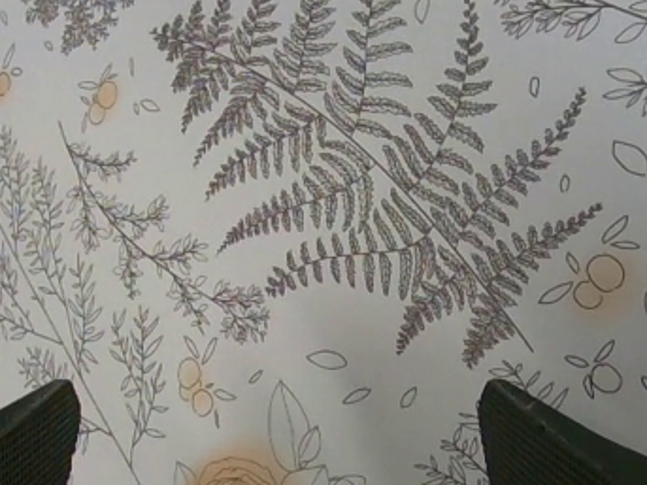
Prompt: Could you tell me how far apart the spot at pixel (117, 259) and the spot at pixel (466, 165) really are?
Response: 0.123 meters

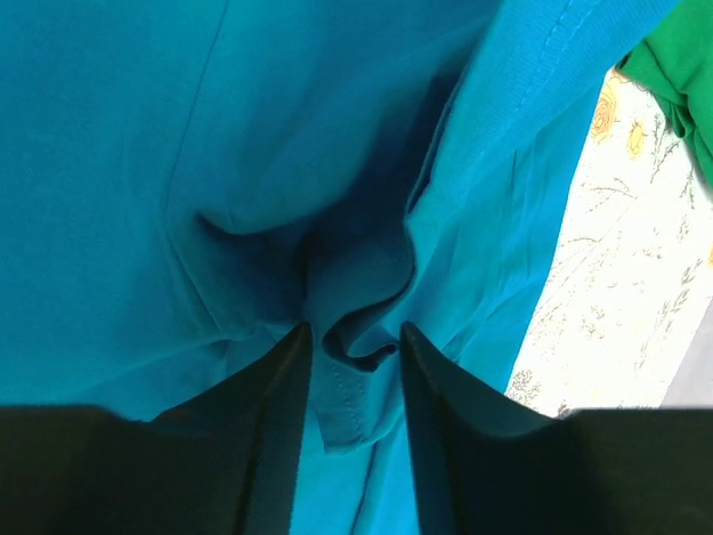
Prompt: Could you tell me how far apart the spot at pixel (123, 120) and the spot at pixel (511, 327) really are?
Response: 0.188 meters

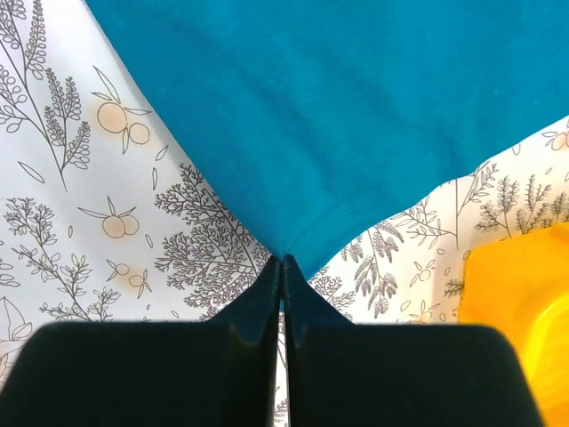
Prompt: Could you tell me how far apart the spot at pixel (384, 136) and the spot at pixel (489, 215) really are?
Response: 0.096 meters

